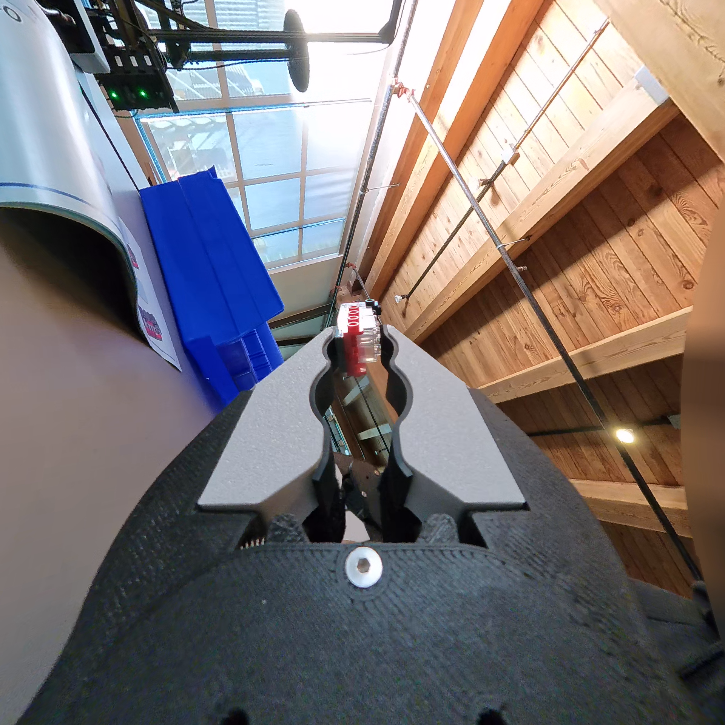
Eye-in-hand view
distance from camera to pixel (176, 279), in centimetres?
approximately 33.3 cm
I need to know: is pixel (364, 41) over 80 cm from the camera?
yep
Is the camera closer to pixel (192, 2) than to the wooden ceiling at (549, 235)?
yep
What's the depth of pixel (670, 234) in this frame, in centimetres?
approximately 185.8 cm
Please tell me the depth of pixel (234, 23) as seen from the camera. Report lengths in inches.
approximately 79.1 in
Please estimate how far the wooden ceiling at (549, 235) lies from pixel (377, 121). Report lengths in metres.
approximately 2.007 m
